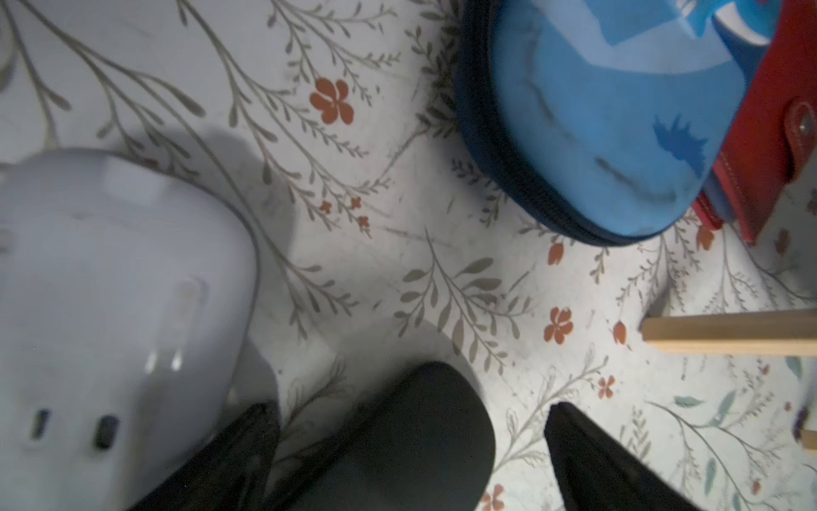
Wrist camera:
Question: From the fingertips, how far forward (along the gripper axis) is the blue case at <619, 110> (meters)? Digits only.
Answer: 0.035

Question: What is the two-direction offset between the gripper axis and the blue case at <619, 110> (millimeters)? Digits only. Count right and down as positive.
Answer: (+65, -85)

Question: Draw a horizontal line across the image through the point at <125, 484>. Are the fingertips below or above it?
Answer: above

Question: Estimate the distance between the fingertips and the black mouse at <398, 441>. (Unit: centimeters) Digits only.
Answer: 0.8

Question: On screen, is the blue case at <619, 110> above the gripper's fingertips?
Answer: yes

